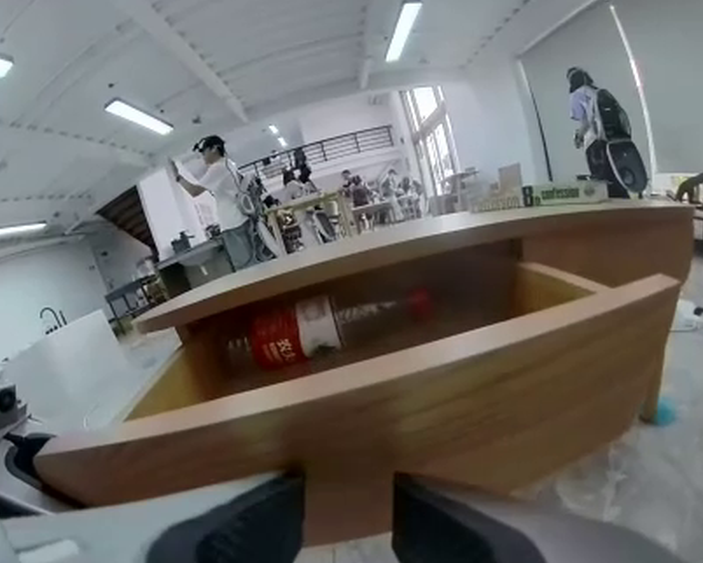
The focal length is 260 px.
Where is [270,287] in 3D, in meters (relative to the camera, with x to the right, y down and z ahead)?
(-0.066, 0.004, 0.211)

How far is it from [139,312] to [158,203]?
2.122 metres

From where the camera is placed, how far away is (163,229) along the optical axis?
14.804 feet

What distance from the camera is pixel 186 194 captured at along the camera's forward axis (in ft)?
14.131

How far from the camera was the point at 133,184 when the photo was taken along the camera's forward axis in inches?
166.64

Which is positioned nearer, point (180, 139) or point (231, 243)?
point (231, 243)

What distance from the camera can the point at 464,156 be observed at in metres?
5.127

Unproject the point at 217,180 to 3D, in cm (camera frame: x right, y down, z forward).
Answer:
(-113.6, -91.0, 215.7)

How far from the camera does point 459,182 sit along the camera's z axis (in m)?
5.077

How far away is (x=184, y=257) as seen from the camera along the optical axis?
2354mm

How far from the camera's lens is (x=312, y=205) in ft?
4.495

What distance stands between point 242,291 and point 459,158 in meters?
6.204

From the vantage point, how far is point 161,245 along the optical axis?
4547 millimetres

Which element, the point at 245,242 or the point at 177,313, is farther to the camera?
the point at 245,242

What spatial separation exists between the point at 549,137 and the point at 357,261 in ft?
15.235

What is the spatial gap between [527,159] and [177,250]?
19.913 feet

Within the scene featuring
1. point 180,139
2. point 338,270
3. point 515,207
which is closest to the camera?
point 338,270
